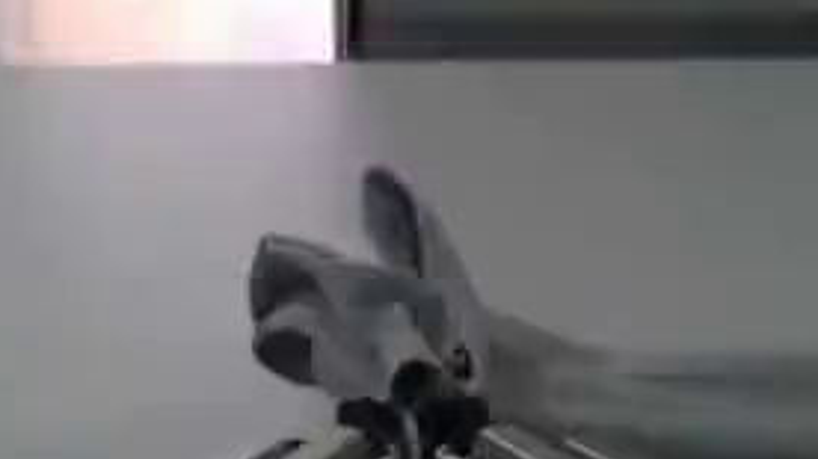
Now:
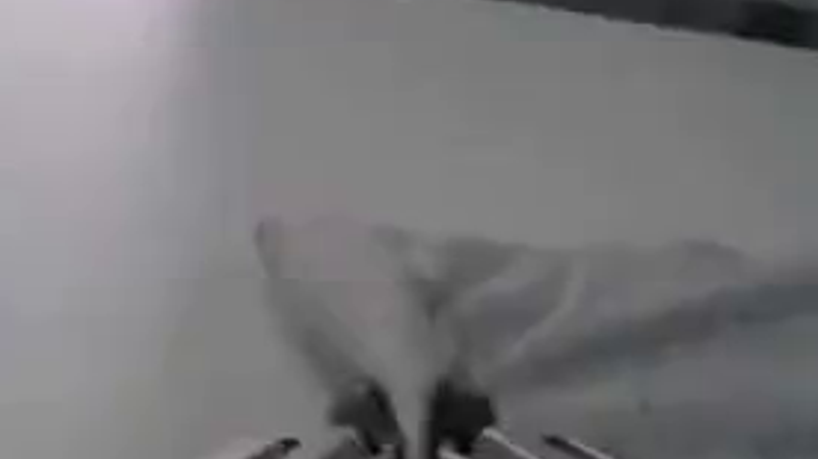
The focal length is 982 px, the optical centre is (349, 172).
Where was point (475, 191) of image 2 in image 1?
[611, 243]
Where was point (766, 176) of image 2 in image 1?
out of view
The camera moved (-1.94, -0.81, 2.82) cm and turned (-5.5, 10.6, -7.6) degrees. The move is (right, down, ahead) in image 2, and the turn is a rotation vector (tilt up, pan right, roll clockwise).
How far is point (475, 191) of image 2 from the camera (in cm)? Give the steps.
Match in image 1: (611, 243)
Lens distortion: small
Without the rotation = (611, 243) rotated by (5.5, -10.6, 7.6) degrees = (418, 169)
Shift in x = 418 − 475 = -57 px
Pixels from centre = 418 − 349 = 69 px
Depth = (focal length × move right − pixels from centre × move ahead) ÷ shift = (982 × (-1.94) − 69 × 2.82) ÷ (-57) = (-1905.08 − 194.58) ÷ (-57) = -2099.66 ÷ (-57) = 36.8 cm
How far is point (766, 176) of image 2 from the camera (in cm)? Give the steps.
Match in image 1: out of view, so can't triangulate
Depth ≈ 43.9 cm
